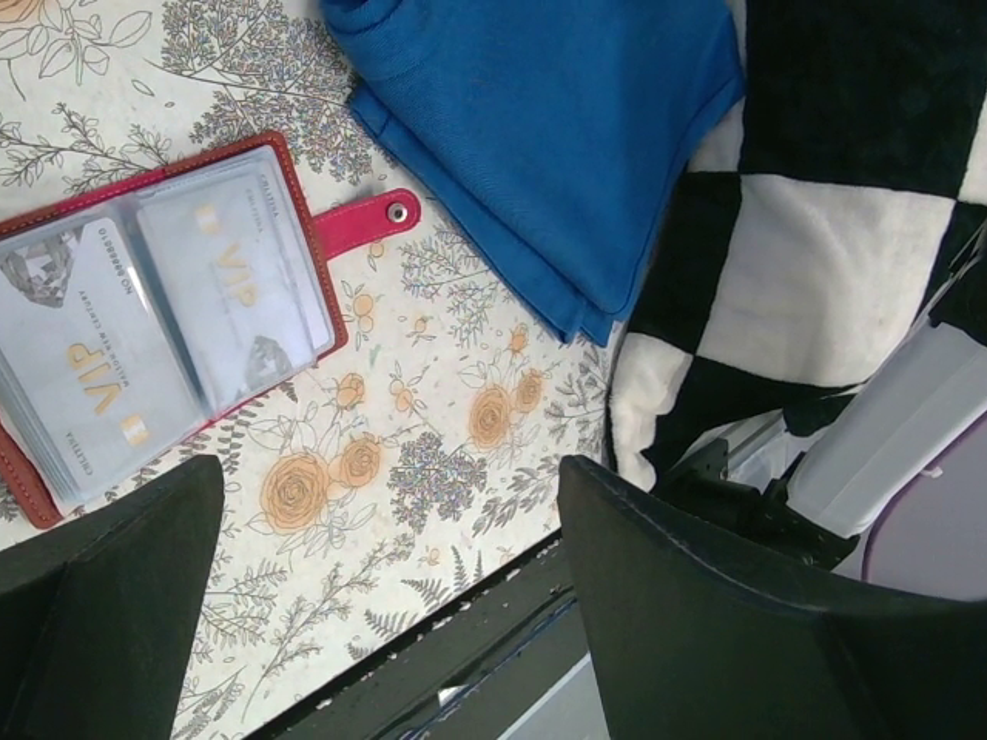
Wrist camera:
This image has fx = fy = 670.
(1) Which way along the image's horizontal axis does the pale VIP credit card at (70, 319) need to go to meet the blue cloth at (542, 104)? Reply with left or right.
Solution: Right
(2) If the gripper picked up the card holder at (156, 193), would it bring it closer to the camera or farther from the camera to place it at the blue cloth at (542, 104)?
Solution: Farther
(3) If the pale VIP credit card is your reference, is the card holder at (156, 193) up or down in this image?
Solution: Up
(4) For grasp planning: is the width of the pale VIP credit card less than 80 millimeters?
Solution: Yes
